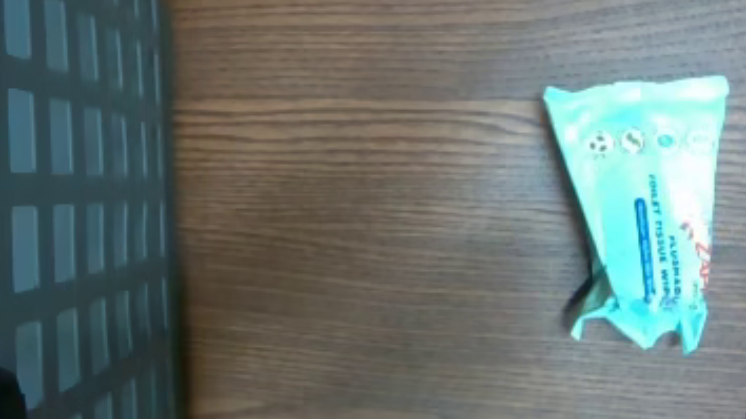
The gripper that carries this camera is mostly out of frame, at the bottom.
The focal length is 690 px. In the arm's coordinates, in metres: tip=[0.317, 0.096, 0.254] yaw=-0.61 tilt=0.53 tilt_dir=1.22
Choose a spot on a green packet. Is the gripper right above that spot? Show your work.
Green packet: at (635, 129)
Going straight down, the gripper lands at: (446, 262)
Offset right in the picture: about 0.090 m
Offset up in the picture: about 0.067 m
Picture right, in the arm's axes = (cos(yaw), sin(yaw)) = (cos(-0.61), sin(-0.61)) = (0.820, -0.573)
Picture up, in the arm's axes = (-sin(yaw), cos(yaw)) = (0.573, 0.820)
Move = offset right * picture right + offset up * picture up = 0.090 * (0.820, -0.573) + 0.067 * (0.573, 0.820) = (0.112, 0.003) m
Goal = tip + move = (0.317, 0.096) + (0.112, 0.003) = (0.429, 0.099) m
Length of the move = sqrt(0.112^2 + 0.003^2) = 0.112 m
Lined up (within 0.02 m)? 0.112 >= 0.02, so no
